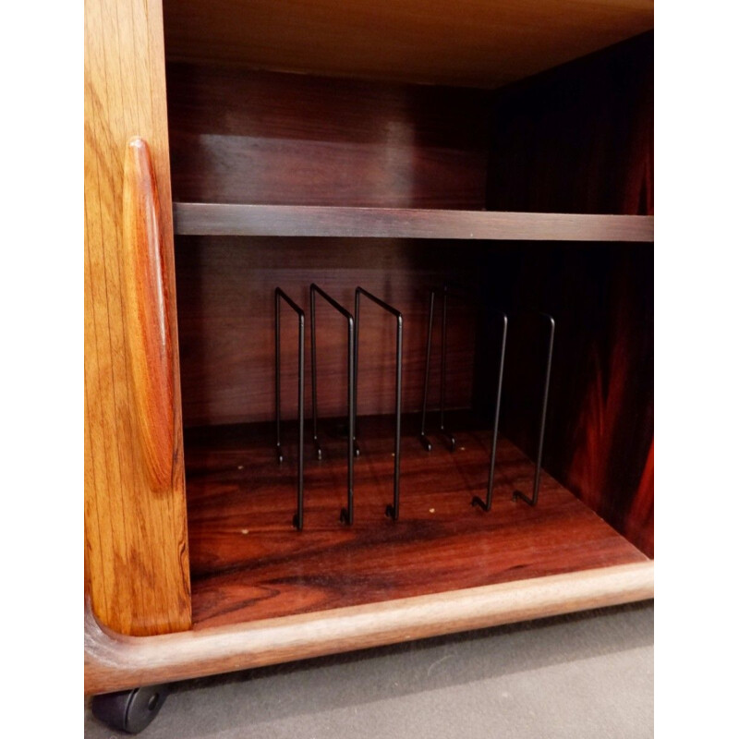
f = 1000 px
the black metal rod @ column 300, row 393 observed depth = 104.2 cm
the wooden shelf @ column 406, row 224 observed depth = 92.7 cm
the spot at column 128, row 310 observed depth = 84.6 cm
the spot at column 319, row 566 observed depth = 102.7 cm
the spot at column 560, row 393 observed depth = 122.4 cm
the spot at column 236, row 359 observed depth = 136.7 cm
